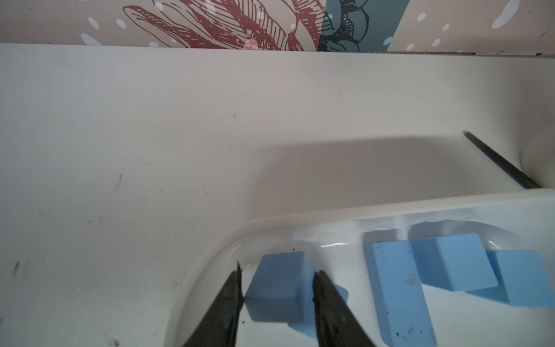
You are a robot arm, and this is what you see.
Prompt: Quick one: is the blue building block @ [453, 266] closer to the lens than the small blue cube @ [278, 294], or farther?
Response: farther

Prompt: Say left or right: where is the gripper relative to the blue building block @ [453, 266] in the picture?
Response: left

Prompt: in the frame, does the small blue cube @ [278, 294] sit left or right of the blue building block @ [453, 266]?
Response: left

